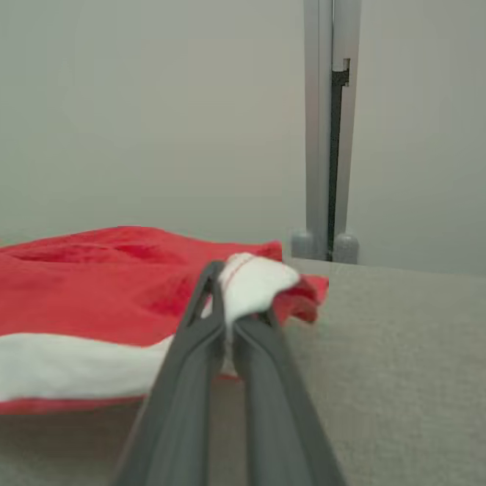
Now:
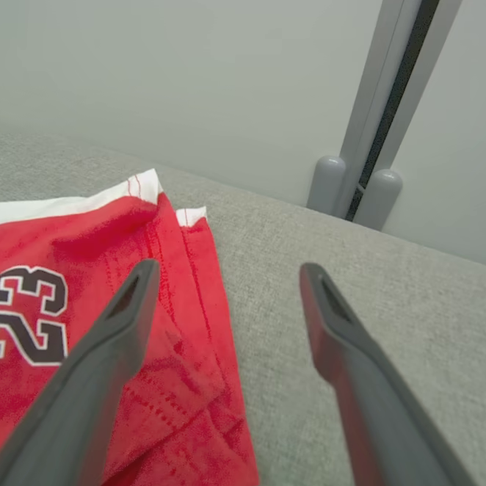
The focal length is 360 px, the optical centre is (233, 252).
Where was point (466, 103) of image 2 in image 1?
[382, 176]
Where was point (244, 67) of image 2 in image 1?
[225, 181]
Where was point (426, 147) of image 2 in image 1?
[366, 211]
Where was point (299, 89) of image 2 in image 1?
[266, 189]
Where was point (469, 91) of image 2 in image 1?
[381, 168]
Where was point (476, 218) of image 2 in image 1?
[422, 256]
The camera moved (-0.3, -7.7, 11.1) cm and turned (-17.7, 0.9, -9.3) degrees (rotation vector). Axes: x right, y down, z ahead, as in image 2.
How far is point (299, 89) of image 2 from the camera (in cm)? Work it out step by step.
Same point in image 1: (266, 189)
Lens distortion: small
Without the rotation = (266, 189) rotated by (17.7, -0.9, 9.3) degrees = (284, 71)
Shift in y = 71 − 89 = -18 px
Pixels from centre = 71 − 252 = -181 px
Depth = (focal length × move down − pixels from centre × move ahead) / shift = (360 × (-7.7) − (-181) × 11.1) / (-18) = (-2772 − (-2009.1)) / (-18) = -762.9 / (-18) = 42.4 cm
